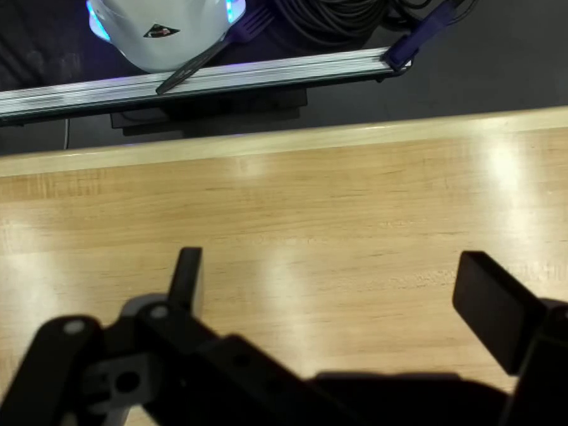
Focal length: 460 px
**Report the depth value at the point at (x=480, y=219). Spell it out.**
Forty-nine centimetres

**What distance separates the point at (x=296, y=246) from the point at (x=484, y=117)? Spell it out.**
Twenty-three centimetres

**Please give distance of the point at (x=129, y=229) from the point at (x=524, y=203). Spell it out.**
Forty-one centimetres

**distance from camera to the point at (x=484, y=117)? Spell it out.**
Forty-nine centimetres

